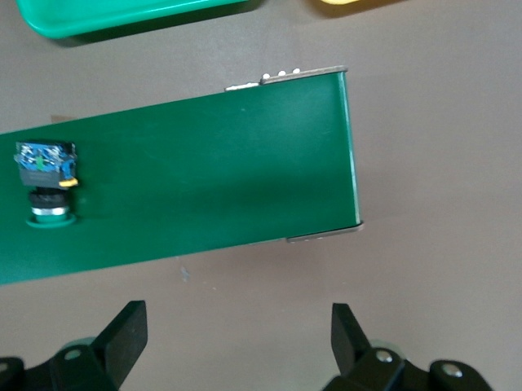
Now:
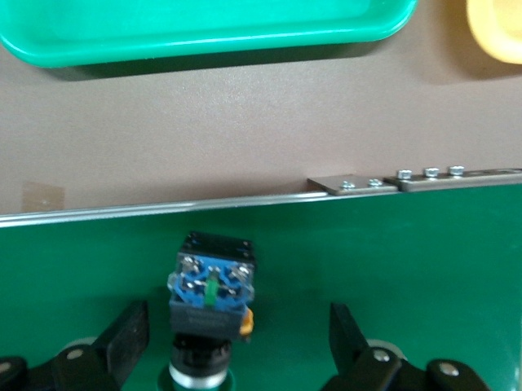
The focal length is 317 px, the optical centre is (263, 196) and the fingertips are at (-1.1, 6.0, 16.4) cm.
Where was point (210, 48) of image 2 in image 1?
[151, 15]
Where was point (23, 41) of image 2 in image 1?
[39, 22]
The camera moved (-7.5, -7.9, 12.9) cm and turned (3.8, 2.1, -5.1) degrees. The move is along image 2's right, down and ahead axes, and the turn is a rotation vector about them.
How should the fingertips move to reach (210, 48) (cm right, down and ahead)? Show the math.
Match in image 1: (151, 15)
Lens distortion: small
Without the rotation = (151, 15) rotated by (-3.8, -2.1, 5.1) degrees = (157, 30)
Disparity in x = 157 - 210 = -53 px
Pixels from centre = 157 - 263 = -106 px
Depth = (focal length · move right - pixels from centre · move ahead) / disparity = (317 · (-7.5) - (-106) · 12.9) / (-53) = (-2377.5 - (-1367.4)) / (-53) = -1010.1 / (-53) = 19.1 cm
Right of the camera = (x - centre x) · depth / focal length = (210 - 263) · 19.1 / 317 = -3.2 cm
Down from the camera = (y - centre y) · depth / focal length = (48 - 196) · 19.1 / 317 = -8.9 cm
Offset = (right, down, depth) - fingertips = (-3.2, -8.9, 19.1) - (-1.1, 6.0, 16.4) = (-2.1, -14.9, 2.7) cm
Between the fingers? no
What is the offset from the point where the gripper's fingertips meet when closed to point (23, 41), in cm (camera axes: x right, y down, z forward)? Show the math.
Match in image 1: (39, 22)
Lens distortion: small
Without the rotation = (39, 22) rotated by (-3.8, -2.1, 5.1) degrees = (45, 25)
Disparity in x = 45 - 23 = 22 px
Pixels from centre = 45 - 263 = -218 px
Depth = (focal length · move right - pixels from centre · move ahead) / disparity = (317 · (-7.5) - (-218) · 12.9) / 22 = (-2377.5 - (-2812.2)) / 22 = 434.7 / 22 = 19.8 cm
Right of the camera ≈ -15.1 cm
Down from the camera ≈ -9.8 cm
Offset = (right, down, depth) - fingertips = (-15.1, -9.8, 19.8) - (-1.1, 6.0, 16.4) = (-14.0, -15.8, 3.4) cm
Between the fingers? no
